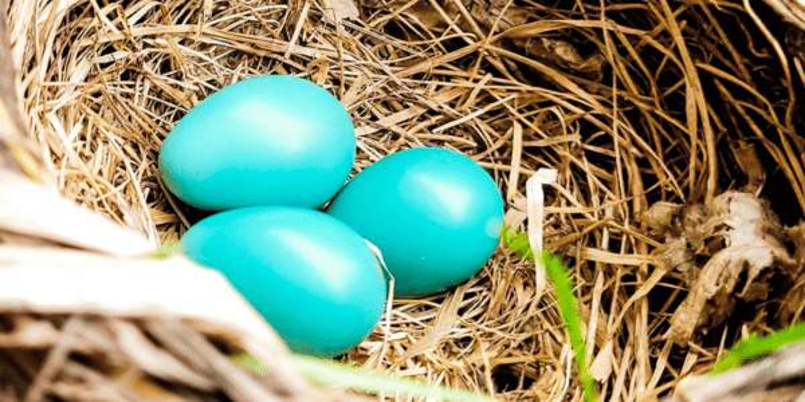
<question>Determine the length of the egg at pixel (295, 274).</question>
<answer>Roughly 27 millimetres</answer>
